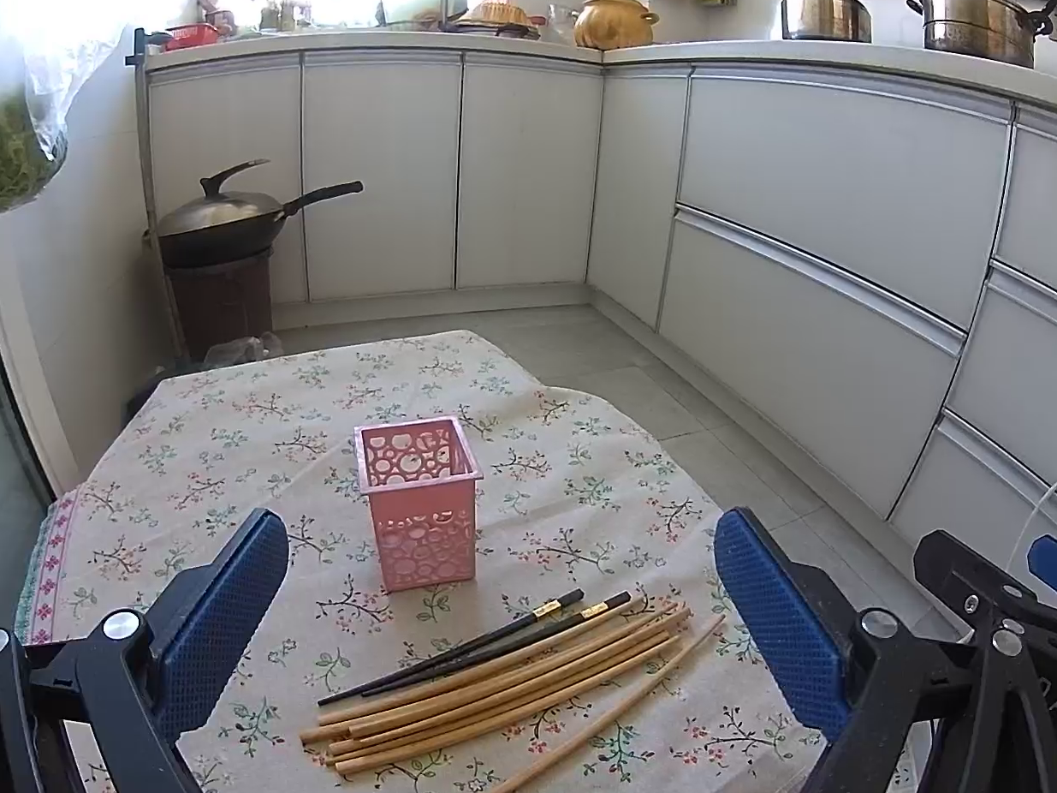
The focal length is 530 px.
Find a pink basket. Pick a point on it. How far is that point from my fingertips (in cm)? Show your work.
Where the fingertips would meet: at (502, 506), depth ≈ 13.1 cm
Pink basket: at (425, 533), depth ≈ 33.9 cm
Forward = object depth - fingertip depth = 33.9 - 13.1 = 20.8 cm
Right of the fingertips ≈ -5.2 cm
Down from the fingertips ≈ 7.5 cm
Distance = √(forward² + right² + down²) = √(20.8² + (-5.2)² + 7.5²) = 22.7 cm
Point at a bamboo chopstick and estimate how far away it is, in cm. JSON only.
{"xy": [487, 723], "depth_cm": 26.2}
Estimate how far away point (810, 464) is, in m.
0.85
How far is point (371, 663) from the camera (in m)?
0.30
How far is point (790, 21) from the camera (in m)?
0.87
